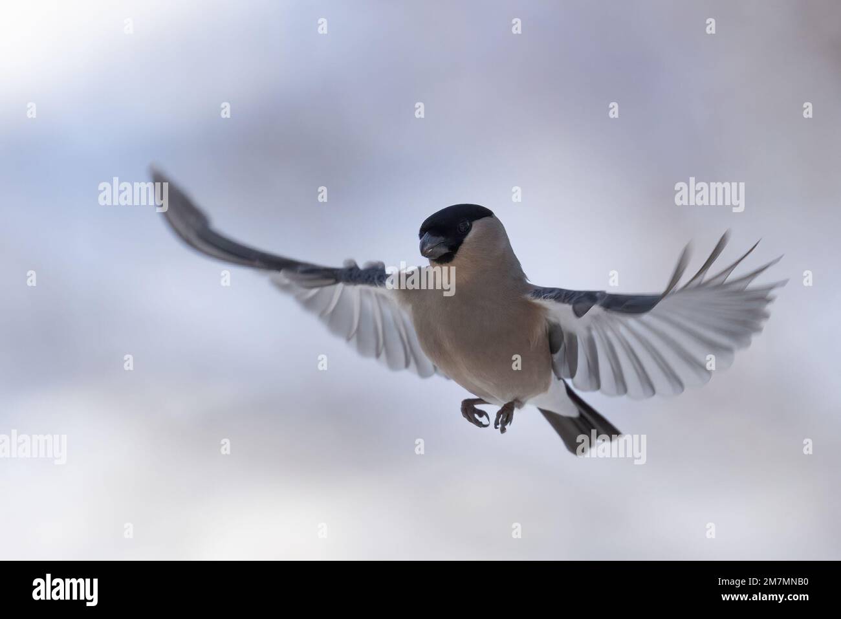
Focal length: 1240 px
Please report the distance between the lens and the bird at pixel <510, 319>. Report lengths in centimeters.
Approx. 45.2 centimeters.

